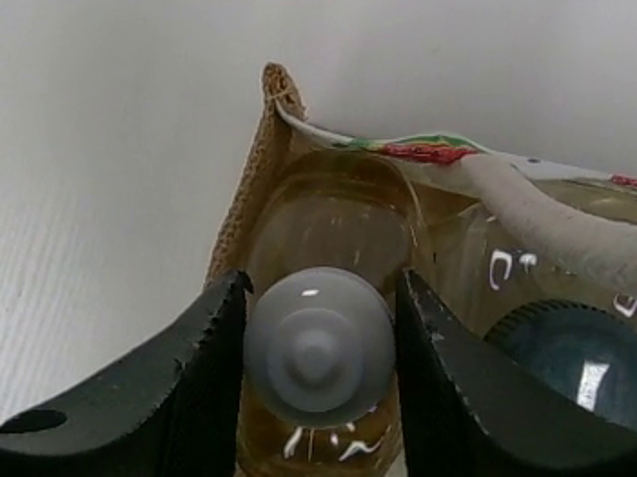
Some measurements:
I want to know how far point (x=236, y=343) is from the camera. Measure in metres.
Maybe 0.130 m.

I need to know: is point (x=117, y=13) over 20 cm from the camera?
Yes.

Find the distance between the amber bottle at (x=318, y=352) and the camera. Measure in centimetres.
That's 12.7 cm.

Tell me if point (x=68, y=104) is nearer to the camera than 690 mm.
Yes.

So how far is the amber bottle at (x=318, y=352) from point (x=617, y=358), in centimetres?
It comes to 6.0 cm.

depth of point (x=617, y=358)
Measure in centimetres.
About 13.9 cm.

